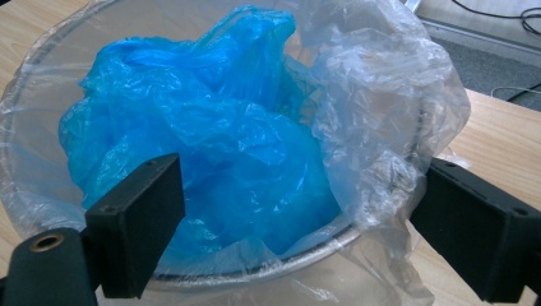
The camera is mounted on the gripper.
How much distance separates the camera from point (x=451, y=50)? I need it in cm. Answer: It's roughly 124.1 cm from the lens.
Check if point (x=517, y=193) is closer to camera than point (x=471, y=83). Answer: yes
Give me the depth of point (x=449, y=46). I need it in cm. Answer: Looks like 125.4 cm.
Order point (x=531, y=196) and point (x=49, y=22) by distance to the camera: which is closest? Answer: Point (x=531, y=196) sits closer.
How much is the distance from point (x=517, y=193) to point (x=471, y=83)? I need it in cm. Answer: Best guess: 112.5 cm.
